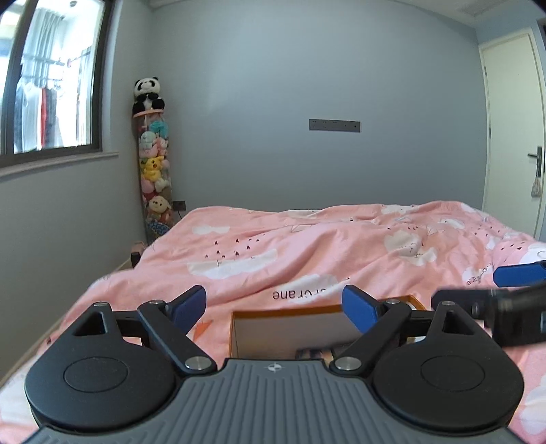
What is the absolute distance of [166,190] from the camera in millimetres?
1981

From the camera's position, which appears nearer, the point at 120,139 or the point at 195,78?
the point at 120,139

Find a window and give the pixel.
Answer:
(51, 85)

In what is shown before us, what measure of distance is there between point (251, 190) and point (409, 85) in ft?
5.566

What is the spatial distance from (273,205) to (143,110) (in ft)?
4.412

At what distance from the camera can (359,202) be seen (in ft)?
6.770

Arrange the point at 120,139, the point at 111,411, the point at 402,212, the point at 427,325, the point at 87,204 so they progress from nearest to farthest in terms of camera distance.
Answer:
1. the point at 111,411
2. the point at 427,325
3. the point at 402,212
4. the point at 87,204
5. the point at 120,139

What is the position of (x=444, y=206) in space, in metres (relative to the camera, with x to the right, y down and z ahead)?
(0.935, -0.117, 1.162)

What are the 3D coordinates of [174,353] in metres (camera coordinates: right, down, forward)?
(-0.029, 0.036, 0.063)

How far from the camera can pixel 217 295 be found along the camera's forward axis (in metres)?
0.480

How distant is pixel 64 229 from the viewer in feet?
3.548

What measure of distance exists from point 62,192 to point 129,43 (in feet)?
4.454

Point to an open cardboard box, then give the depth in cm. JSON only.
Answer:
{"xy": [287, 311], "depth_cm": 35.0}

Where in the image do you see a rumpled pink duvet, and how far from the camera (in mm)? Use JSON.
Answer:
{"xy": [307, 246], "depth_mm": 611}

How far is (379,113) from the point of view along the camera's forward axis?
183.8cm

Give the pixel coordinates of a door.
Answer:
[512,130]

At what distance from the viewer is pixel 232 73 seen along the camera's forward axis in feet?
5.911

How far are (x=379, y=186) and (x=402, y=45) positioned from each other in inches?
53.37

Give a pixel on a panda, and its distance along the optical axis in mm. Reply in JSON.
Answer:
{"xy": [147, 94], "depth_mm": 1680}

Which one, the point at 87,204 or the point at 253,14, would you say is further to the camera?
the point at 253,14

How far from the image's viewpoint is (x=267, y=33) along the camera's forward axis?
1.687 meters

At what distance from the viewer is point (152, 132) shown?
5.761 feet
